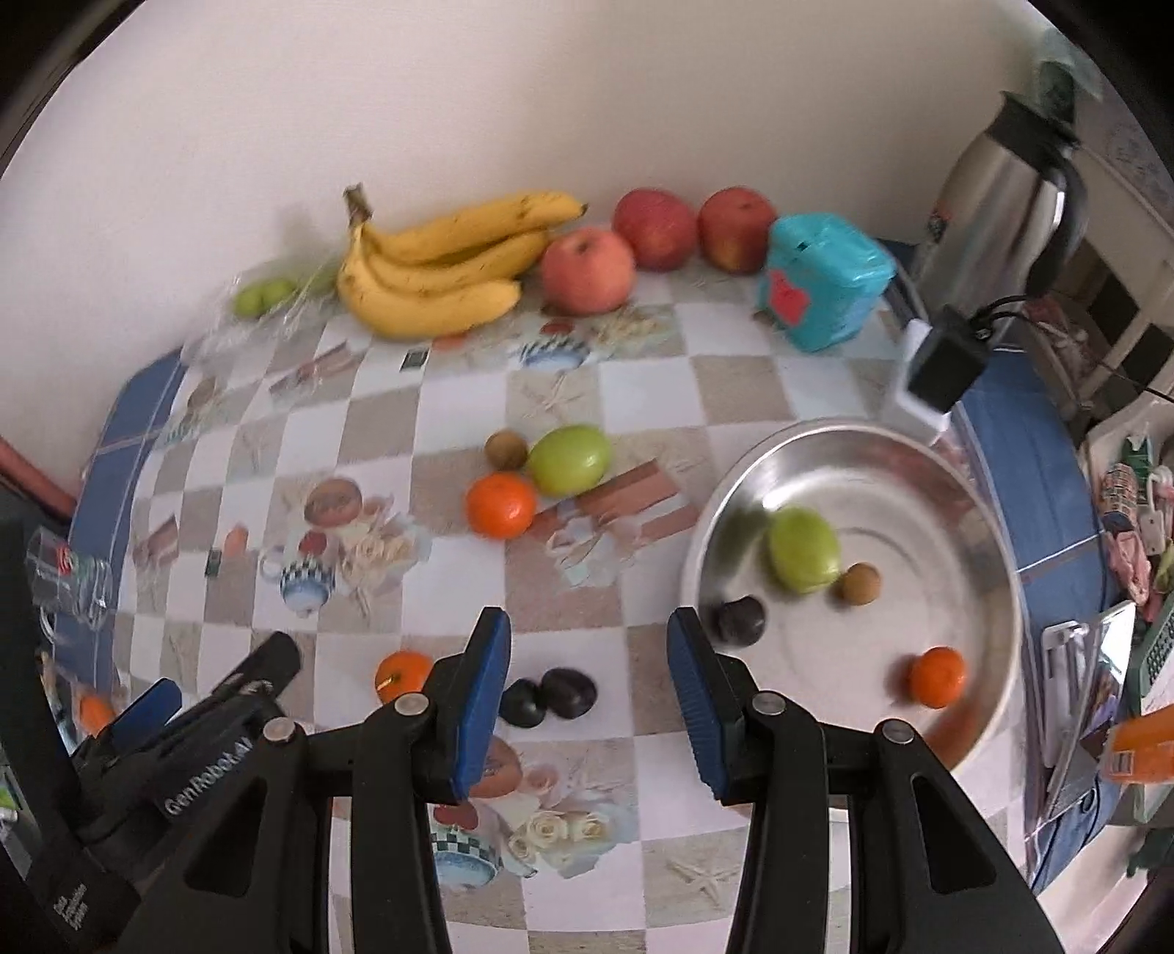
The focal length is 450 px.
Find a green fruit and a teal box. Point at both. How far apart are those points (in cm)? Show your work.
Green fruit: at (569, 461), depth ≈ 24.5 cm
Teal box: at (825, 276), depth ≈ 23.7 cm
Gap across the image ≈ 20.9 cm
Depth gap = 24.5 - 23.7 = 0.8 cm
Distance = sqrt(gap across the image^2 + depth gap^2) = sqrt(20.9^2 + 0.8^2) = 20.9 cm
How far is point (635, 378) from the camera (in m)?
0.302
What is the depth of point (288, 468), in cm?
30.1
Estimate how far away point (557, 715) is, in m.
0.208
